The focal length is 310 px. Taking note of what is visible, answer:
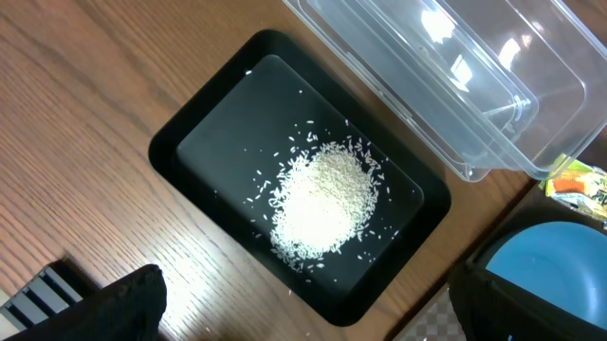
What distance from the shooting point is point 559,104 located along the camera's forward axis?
0.328 metres

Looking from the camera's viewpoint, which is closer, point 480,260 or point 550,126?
point 550,126

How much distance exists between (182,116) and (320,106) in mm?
149

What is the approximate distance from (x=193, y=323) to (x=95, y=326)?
0.305 meters

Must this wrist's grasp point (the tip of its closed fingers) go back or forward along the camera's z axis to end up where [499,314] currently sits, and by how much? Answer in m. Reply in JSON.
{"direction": "back", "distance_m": 0.022}

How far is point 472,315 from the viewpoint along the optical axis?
0.278 feet

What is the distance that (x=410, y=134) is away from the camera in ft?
1.187

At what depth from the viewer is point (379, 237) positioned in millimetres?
352

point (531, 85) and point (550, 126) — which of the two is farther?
point (531, 85)

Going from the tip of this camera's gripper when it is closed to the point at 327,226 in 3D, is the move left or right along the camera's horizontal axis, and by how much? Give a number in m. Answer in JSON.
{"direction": "right", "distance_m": 0.025}

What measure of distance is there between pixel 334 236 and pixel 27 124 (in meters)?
0.351

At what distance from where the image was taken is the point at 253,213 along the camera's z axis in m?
0.340

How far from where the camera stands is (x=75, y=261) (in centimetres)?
32.2

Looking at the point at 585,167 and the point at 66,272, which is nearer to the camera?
the point at 66,272

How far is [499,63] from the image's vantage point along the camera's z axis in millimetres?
367

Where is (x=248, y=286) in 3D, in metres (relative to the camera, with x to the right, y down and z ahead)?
(-0.062, 0.127, 0.337)

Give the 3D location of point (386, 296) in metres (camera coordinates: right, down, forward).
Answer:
(0.092, 0.144, 0.352)

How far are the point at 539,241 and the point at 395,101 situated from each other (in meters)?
0.232

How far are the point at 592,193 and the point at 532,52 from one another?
0.186 meters

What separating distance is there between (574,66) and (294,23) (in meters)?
0.293

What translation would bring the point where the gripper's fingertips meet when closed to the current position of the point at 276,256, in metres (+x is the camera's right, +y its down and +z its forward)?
(-0.031, 0.060, 0.245)

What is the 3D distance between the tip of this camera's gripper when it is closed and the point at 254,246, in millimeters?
252

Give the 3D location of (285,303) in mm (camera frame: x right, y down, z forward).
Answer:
(-23, 147, 340)

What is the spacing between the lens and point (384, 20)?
25.9 cm

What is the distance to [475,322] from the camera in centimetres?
8.4
